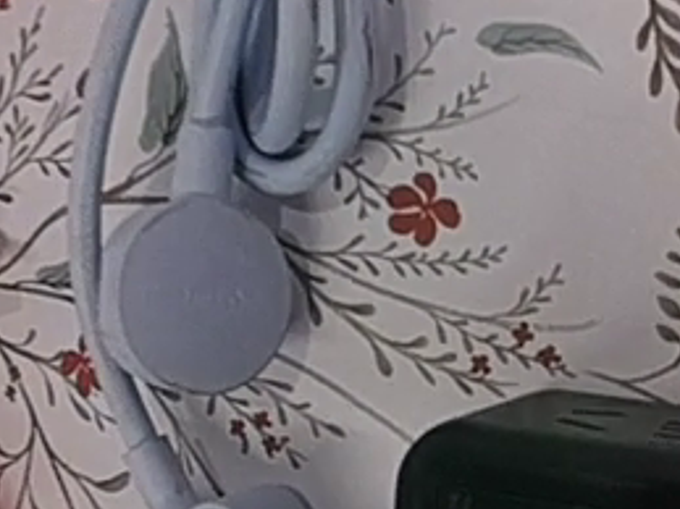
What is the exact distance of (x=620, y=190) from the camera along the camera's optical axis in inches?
6.23

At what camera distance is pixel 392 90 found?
0.582 ft

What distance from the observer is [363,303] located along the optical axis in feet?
0.58

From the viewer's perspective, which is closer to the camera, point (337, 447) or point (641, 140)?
point (641, 140)

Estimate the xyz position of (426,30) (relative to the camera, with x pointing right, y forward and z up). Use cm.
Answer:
(1.7, 17.5, 4.5)

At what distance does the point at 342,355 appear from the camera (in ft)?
0.59

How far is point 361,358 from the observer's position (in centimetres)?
17.7

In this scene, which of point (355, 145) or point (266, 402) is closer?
point (355, 145)

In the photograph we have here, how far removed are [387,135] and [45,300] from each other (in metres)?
0.09

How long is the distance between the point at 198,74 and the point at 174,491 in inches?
3.24

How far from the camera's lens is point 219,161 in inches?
6.57

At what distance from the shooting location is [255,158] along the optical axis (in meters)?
0.17

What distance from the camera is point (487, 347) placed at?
0.547 feet

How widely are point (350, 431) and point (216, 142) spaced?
2.45 inches

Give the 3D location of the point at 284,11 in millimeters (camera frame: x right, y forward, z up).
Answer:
(-11, 164, 45)

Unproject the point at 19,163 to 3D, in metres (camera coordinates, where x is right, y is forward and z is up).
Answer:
(-0.081, 0.217, 0.023)

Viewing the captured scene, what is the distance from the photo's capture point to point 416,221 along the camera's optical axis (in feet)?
0.57

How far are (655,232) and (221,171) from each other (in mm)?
81

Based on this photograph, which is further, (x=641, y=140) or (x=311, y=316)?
(x=311, y=316)

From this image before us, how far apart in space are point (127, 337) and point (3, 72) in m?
0.10

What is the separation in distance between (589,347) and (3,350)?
14.3 centimetres
